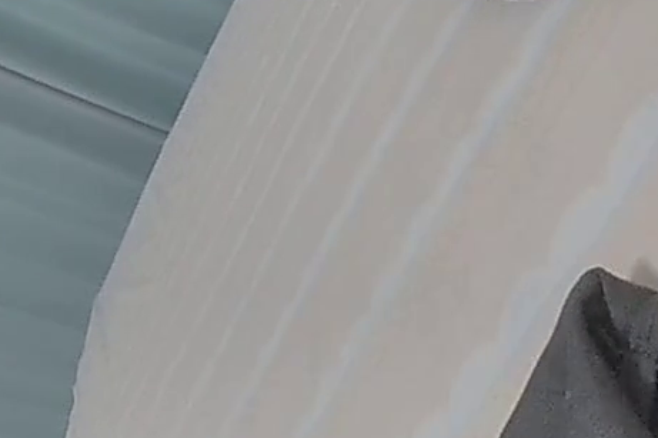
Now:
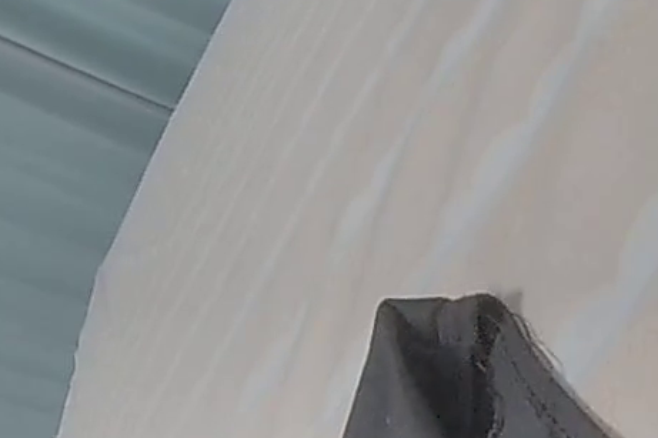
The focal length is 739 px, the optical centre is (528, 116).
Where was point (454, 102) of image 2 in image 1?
[499, 161]
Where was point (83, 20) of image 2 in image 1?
[74, 42]
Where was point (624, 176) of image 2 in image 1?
out of view
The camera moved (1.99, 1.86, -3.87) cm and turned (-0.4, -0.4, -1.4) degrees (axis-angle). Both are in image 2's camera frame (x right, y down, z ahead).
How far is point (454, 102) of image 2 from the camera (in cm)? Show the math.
Same point in image 1: (499, 161)
Lens distortion: small
With the camera's turn undone = (499, 161) rotated by (0.4, 0.4, 1.4) degrees = (503, 155)
Shift in y = 155 − 102 = 53 px
Pixels from centre = 155 − 116 = 39 px
Depth = (focal length × move down − pixels from centre × move ahead) ÷ shift = (739 × 1.86 − 39 × (-3.87)) ÷ 53 = (1374.54 − (-150.93)) ÷ 53 = 1525.47 ÷ 53 = 28.8 cm
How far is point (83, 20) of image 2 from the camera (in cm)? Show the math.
Same point in image 1: (74, 42)
Lens distortion: too large to triangulate
Depth ≈ 148.4 cm
